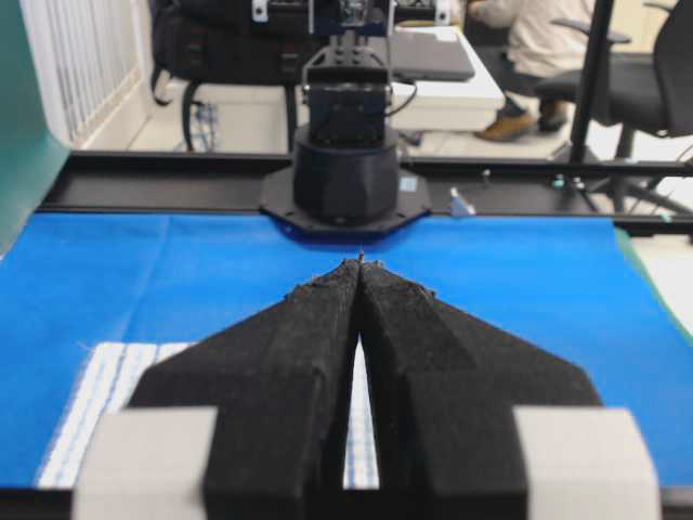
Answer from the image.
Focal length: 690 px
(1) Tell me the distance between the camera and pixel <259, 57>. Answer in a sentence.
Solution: Pixel <259, 57> sits about 154 cm away.
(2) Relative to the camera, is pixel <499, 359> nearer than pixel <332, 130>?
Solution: yep
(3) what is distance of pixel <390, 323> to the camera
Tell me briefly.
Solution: Looks like 11 cm.
